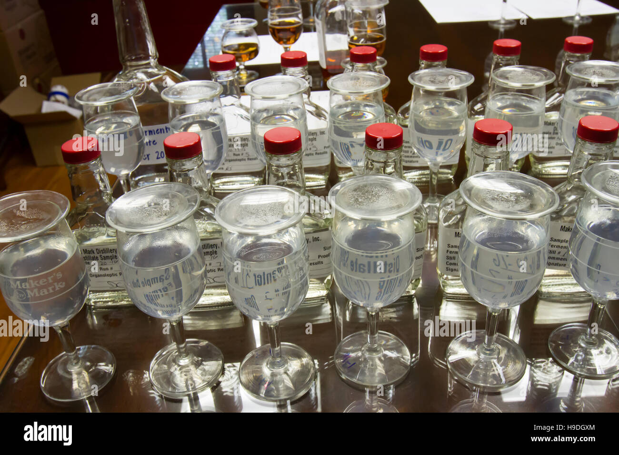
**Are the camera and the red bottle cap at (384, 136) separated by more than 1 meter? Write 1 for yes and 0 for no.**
0

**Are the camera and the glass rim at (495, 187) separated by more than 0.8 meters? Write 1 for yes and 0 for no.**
0

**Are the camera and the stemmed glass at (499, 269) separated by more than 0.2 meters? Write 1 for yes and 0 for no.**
1

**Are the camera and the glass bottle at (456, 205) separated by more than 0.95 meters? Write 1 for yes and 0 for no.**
0

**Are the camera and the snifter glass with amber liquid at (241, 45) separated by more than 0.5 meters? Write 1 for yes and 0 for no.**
1

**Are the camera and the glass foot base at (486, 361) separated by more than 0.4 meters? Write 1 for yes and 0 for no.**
1

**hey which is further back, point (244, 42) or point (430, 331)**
point (244, 42)

